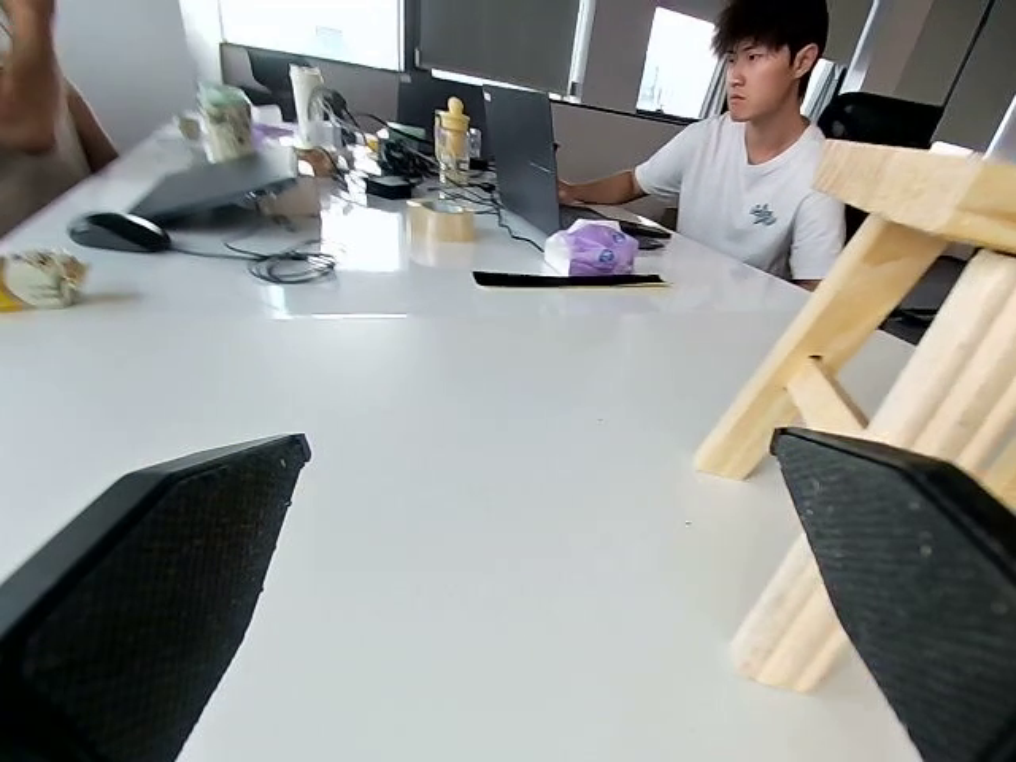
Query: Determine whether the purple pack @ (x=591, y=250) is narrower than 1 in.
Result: no
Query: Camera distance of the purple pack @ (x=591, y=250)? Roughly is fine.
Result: Roughly 28 in from the viewpoint.
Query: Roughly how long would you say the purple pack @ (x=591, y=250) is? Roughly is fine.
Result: 6 in or so.
